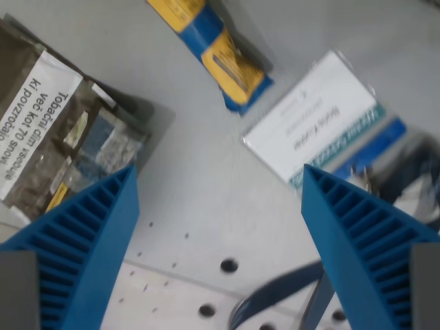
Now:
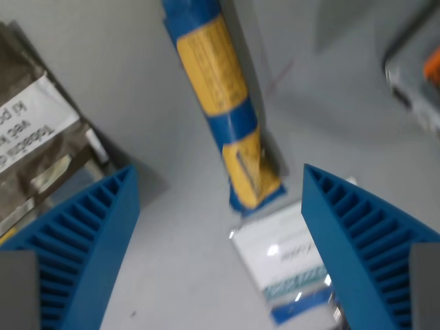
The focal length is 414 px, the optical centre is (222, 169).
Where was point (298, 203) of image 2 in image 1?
[292, 91]
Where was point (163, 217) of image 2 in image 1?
[180, 142]
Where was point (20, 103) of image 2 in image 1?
[34, 80]
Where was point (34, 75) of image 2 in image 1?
[36, 52]
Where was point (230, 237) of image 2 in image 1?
[244, 142]
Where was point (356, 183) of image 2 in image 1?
[337, 54]
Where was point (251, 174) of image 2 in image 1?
[232, 71]
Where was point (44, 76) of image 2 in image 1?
[44, 51]
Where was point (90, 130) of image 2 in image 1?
[94, 85]
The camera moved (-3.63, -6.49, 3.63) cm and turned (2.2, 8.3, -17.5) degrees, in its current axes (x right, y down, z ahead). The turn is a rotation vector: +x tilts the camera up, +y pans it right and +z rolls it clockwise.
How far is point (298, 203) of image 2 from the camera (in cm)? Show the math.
Same point in image 1: (292, 91)
Lens distortion: small
Corrected for the turn = (292, 91) rotated by (-2.2, -8.3, 17.5) degrees = (249, 123)
Disparity in y = 123 - 203 = -80 px
Pixels from centre = 123 - 169 = -46 px
Depth = (focal length × move down - pixels from centre × move ahead) / disparity = (414 × (-6.49) - (-46) × 3.63) / (-80) = (-2686.86 - (-166.98)) / (-80) = -2519.88 / (-80) = 31.5 cm
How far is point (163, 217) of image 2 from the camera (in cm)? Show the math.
Same point in image 1: (180, 142)
Lens distortion: small
Corrected for the turn = (180, 142) rotated by (-2.2, -8.3, 17.5) degrees = (127, 136)
Disparity in y = 136 - 217 = -81 px
Pixels from centre = 136 - 169 = -33 px
Depth = (focal length × move down - pixels from centre × move ahead) / disparity = (414 × (-6.49) - (-33) × 3.63) / (-81) = (-2686.86 - (-119.79)) / (-81) = -2567.07 / (-81) = 31.7 cm
